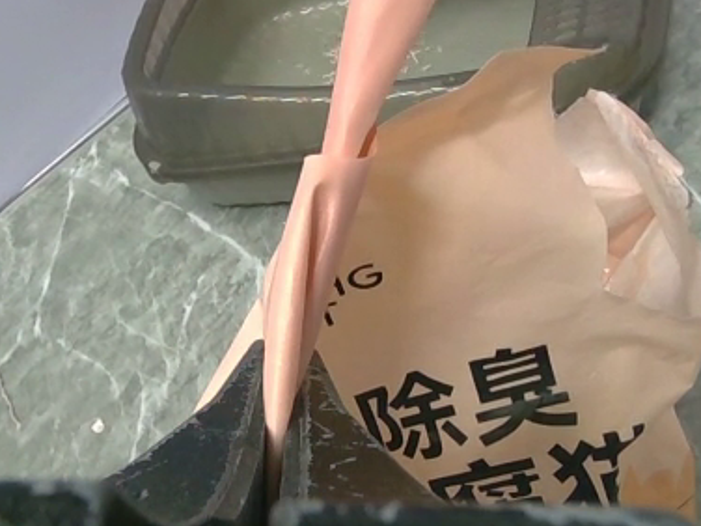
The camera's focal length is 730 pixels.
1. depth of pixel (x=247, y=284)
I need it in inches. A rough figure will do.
19 inches
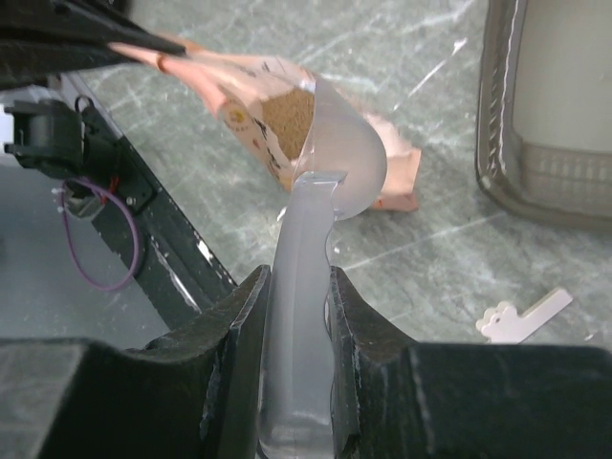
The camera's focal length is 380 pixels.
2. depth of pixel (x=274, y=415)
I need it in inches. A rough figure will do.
5 inches
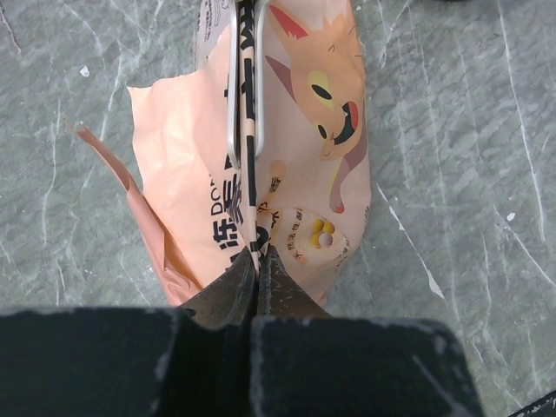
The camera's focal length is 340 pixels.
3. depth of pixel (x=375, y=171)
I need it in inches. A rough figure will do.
11 inches
